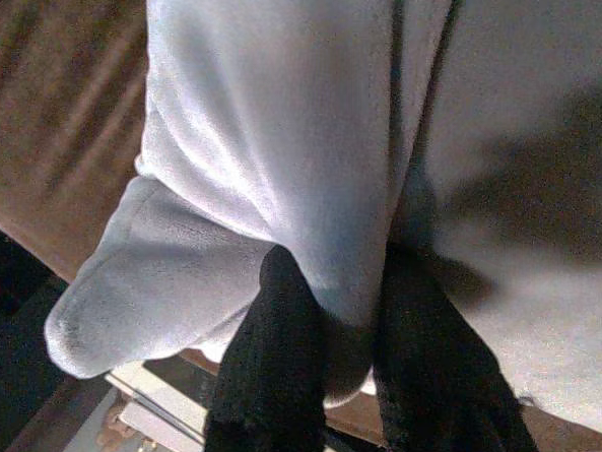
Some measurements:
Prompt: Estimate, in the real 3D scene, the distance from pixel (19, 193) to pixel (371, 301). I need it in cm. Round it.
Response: About 41 cm apart.

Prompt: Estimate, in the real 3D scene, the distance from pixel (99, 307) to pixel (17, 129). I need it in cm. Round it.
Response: About 34 cm apart.

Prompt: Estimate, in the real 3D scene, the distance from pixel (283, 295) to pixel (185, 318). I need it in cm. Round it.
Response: About 5 cm apart.

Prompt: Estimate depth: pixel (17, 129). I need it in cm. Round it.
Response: 35 cm.

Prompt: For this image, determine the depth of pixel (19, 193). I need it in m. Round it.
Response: Roughly 0.38 m.

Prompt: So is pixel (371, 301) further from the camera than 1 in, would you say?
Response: Yes.

